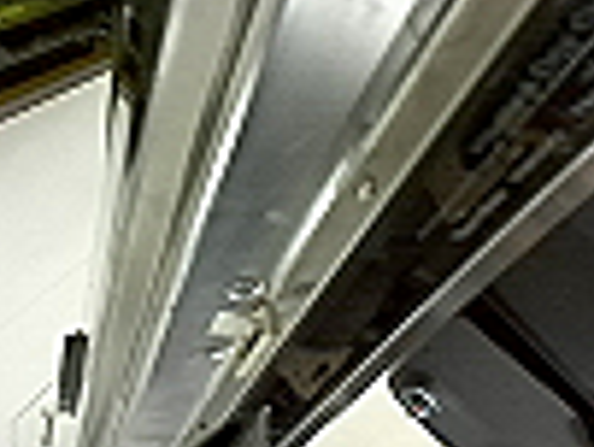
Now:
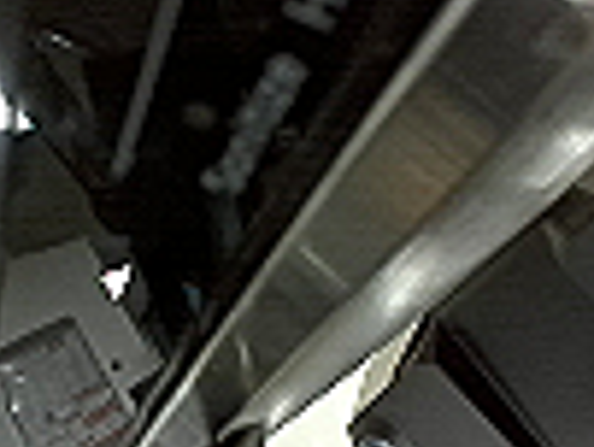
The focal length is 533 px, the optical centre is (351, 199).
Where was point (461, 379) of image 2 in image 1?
[485, 325]
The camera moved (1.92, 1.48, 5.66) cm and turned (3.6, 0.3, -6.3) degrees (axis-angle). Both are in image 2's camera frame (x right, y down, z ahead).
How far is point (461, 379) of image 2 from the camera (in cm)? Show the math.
In image 1: (485, 325)
Lens distortion: small
Without the rotation = (485, 325) rotated by (-3.6, -0.3, 6.3) degrees = (468, 375)
Shift in x = 468 - 461 = 7 px, too small to triangulate
Depth by eye ~ 57.9 cm
